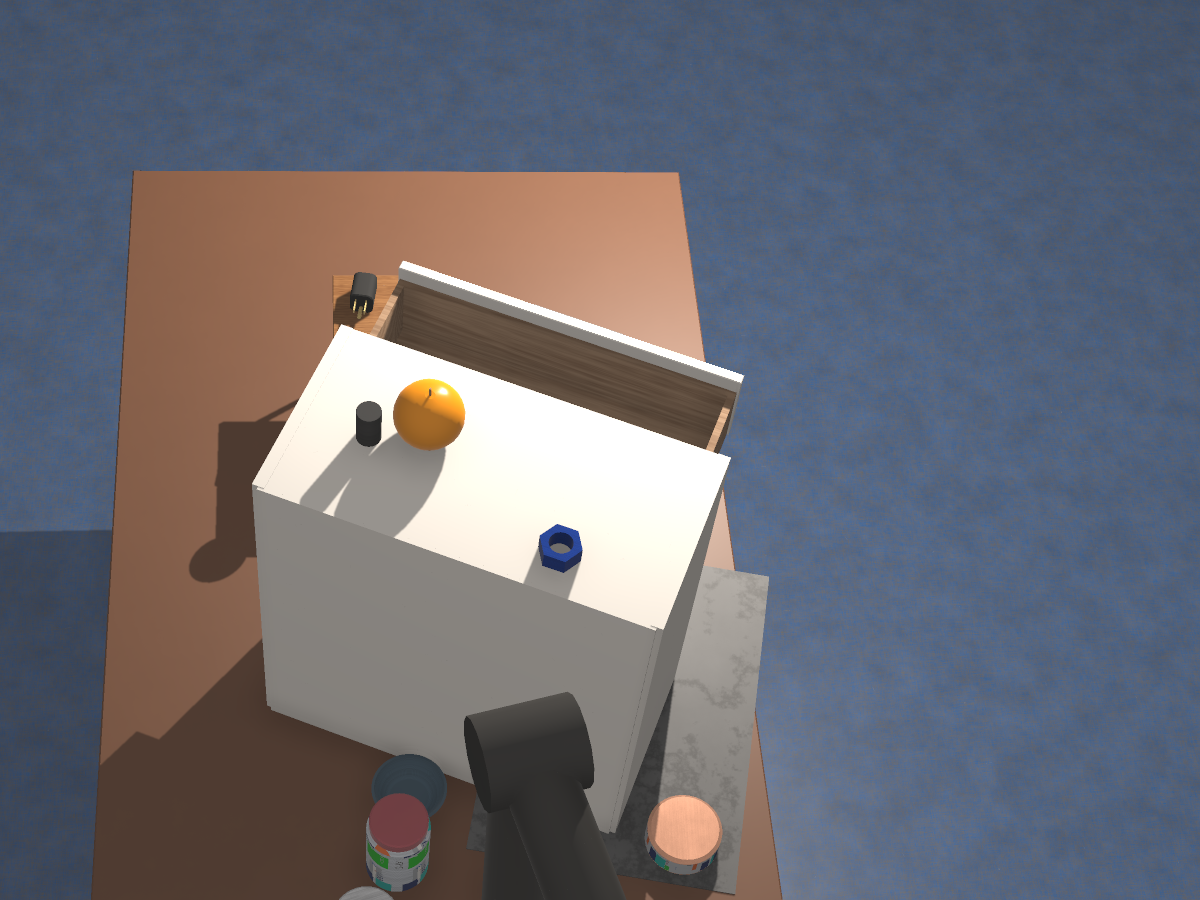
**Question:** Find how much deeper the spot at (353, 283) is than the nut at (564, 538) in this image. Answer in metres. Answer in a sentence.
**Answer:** Behind the nut at (564, 538), at a greater camera distance, sits the spot at (353, 283), by 0.48 meters.

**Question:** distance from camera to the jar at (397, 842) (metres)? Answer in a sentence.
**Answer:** From where the picture was taken, the jar at (397, 842) is about 2.22 meters away.

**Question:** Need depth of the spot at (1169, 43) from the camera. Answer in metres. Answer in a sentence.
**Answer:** From the lens, the spot at (1169, 43) is about 4.55 meters away.

